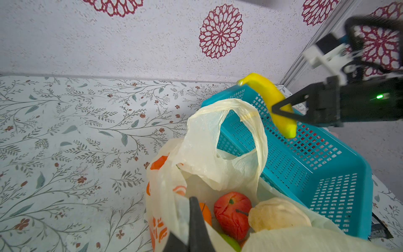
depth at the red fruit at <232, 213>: 23.6 centimeters
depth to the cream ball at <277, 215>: 19.7 centimeters
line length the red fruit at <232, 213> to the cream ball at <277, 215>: 6.8 centimeters
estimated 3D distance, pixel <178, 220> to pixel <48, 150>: 37.6 centimeters
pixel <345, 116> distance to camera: 21.1 centimeters
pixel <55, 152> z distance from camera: 30.2 centimeters
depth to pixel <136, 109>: 42.7 centimeters
